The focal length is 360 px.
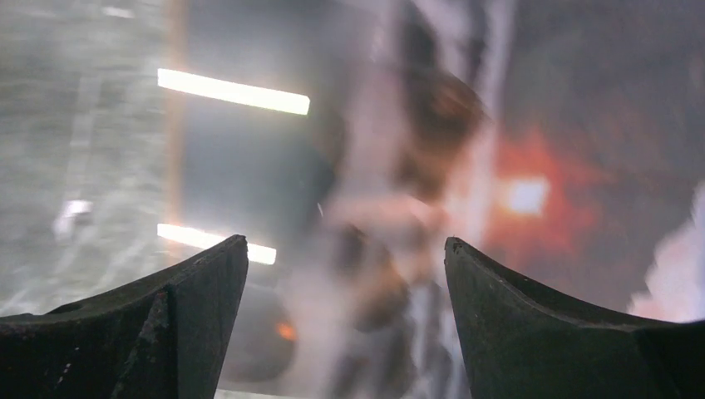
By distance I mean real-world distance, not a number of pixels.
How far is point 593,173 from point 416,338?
15.3 cm

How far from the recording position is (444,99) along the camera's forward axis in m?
0.22

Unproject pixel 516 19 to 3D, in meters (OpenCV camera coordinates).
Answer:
(0.093, -0.105, 0.210)

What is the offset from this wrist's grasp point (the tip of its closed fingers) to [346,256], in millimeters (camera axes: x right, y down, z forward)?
(-2, 19, 82)

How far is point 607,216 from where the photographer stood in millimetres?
225

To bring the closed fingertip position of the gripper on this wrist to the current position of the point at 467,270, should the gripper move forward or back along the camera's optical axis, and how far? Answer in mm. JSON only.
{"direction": "back", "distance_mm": 34}

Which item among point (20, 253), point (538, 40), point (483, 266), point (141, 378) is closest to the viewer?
point (141, 378)

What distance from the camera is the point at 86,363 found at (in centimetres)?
6.2

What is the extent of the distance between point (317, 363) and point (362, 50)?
20.5cm

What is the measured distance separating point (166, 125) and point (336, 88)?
10.9cm

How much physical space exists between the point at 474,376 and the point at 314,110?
0.543 feet

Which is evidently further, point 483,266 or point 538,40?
point 538,40

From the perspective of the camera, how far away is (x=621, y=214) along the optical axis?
22.5 centimetres

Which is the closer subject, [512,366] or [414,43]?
[512,366]

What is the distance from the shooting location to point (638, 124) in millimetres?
218

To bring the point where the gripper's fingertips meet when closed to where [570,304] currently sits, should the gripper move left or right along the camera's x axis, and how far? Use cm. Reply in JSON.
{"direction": "right", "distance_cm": 5.2}

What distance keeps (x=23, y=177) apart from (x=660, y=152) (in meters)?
0.41

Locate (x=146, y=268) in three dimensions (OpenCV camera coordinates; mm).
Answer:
(-142, 47, 239)

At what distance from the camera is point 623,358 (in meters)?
0.05

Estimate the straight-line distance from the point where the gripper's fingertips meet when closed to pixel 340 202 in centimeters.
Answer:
7.9

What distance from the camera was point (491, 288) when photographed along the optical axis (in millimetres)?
95

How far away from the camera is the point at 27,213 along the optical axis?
0.24m

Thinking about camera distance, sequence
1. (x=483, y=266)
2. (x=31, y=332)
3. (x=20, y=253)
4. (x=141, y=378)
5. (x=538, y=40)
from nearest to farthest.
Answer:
1. (x=31, y=332)
2. (x=141, y=378)
3. (x=483, y=266)
4. (x=538, y=40)
5. (x=20, y=253)

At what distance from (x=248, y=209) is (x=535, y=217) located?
18.1cm

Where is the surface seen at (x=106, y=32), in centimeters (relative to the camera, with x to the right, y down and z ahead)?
(-15.4, -10.1, 21.7)

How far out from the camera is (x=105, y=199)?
9.17 inches
